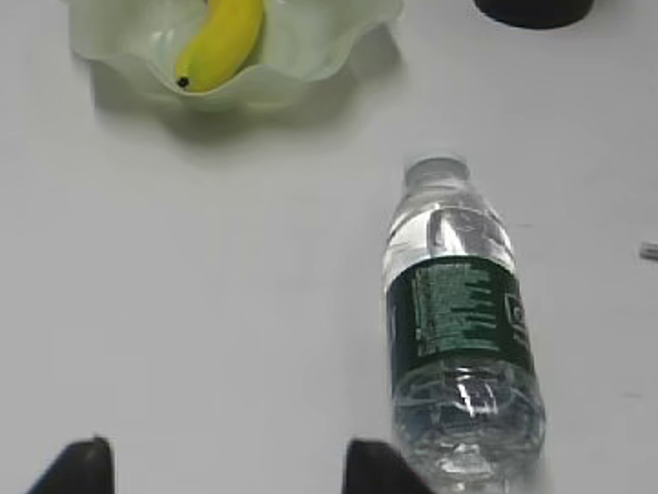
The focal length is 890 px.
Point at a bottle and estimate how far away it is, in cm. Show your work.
Position in the image: (465, 392)
Edge pixels: (389, 327), (523, 318)
Size in the image = sqrt((523 - 389)^2 + (327 - 318)^2) = 134 px
True size ≈ 5.4 cm
Distance = focal length * true size / size in the image = 890 * 5.4 / 134 = 35.9 cm
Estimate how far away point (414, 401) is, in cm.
36.1
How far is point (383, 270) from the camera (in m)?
0.42
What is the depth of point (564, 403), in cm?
40.1
